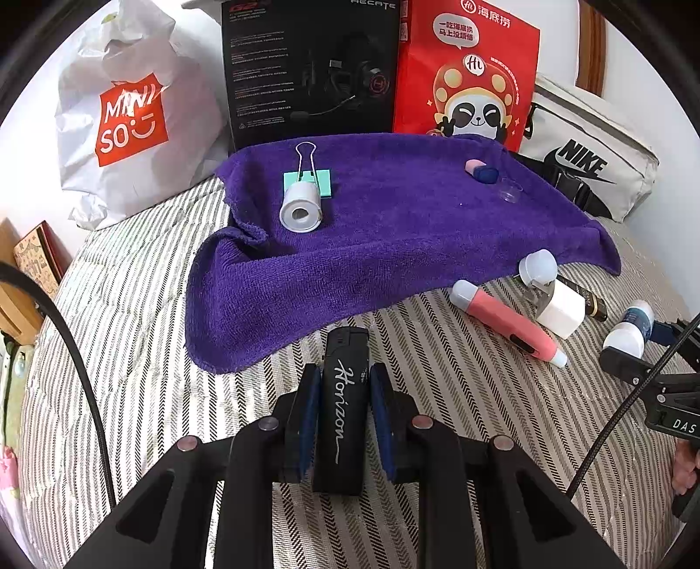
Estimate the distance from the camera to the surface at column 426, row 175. 0.263 metres.
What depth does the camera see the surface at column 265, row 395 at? 0.120 metres.
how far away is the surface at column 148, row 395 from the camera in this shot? 0.113 metres.
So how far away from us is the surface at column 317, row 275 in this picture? 0.127 metres.
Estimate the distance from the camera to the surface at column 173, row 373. 0.124 metres.
